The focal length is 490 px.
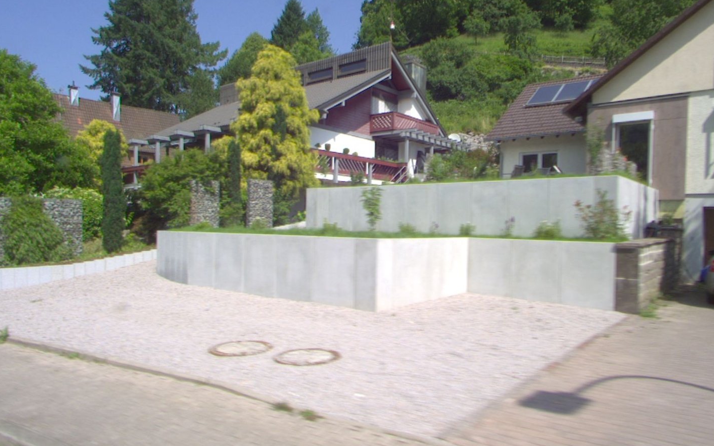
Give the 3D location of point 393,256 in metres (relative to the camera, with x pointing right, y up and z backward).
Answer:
(0.62, -0.56, -8.48)

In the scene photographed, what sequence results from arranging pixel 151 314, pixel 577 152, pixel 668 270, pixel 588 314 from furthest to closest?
1. pixel 577 152
2. pixel 668 270
3. pixel 588 314
4. pixel 151 314

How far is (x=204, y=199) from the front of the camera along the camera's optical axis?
628 inches

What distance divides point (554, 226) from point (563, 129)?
38.3ft

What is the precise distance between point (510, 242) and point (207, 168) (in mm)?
10170

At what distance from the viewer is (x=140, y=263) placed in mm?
13589

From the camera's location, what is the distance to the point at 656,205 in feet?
46.7

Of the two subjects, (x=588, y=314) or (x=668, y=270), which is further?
(x=668, y=270)

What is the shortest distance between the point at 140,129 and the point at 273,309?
43591 mm

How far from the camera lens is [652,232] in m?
12.8

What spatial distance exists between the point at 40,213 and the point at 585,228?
43.2 ft

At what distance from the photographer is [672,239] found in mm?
11950

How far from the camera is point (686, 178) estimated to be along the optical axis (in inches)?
557

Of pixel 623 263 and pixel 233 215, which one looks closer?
pixel 623 263

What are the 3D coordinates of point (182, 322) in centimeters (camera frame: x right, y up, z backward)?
(-261, -144, -745)

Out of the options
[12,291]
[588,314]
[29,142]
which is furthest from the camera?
[29,142]

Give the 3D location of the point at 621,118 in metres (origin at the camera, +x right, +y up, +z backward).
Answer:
(8.15, 3.12, -15.12)

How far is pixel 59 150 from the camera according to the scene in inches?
824

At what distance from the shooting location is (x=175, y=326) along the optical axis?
7.25 m

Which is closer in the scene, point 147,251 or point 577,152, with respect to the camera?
point 147,251

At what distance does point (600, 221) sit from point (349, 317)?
5236mm

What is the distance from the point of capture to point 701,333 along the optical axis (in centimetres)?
727

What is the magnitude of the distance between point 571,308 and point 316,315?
4.83 metres
